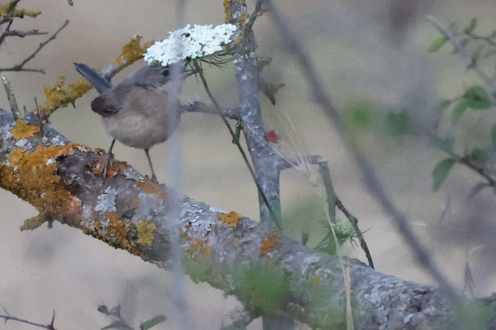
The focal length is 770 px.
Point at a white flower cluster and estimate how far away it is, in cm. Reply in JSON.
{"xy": [191, 43], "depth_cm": 47.6}
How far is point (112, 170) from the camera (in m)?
0.591
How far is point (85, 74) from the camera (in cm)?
71.4
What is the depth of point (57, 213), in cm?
59.3
